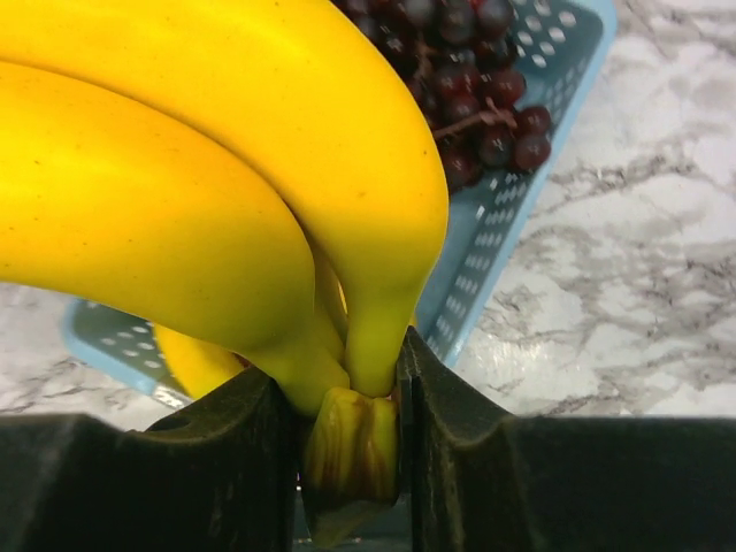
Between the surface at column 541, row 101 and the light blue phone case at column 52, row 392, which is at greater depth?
not in frame

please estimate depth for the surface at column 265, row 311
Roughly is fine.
9 centimetres

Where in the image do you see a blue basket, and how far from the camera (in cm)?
column 512, row 219, 24 centimetres

